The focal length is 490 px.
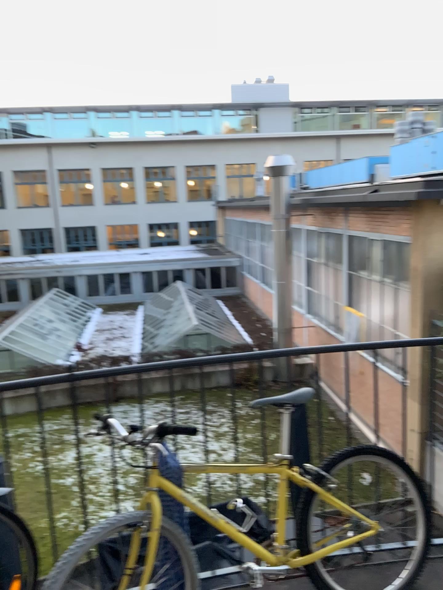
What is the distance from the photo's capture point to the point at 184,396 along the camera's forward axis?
6.63ft

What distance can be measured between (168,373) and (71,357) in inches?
15.2

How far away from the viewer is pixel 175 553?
1.89 meters

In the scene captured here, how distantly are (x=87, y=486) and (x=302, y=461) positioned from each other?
0.87 m

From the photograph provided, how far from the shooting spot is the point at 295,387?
83.2 inches

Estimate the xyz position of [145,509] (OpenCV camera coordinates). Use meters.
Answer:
(-0.27, 0.79, 1.76)

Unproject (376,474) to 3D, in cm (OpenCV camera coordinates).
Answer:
(68, 81, 214)

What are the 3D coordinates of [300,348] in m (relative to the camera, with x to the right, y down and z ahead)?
(0.34, 0.25, 2.11)

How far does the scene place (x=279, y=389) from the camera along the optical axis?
210 cm

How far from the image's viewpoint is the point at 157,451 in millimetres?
1792

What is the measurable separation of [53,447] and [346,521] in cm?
120

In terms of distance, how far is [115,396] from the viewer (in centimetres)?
194

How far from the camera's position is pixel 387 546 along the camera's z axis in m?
2.14

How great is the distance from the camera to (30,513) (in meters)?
1.90

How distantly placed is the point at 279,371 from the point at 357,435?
452 millimetres

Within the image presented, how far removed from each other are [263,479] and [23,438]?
947mm

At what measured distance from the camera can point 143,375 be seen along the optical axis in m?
1.96
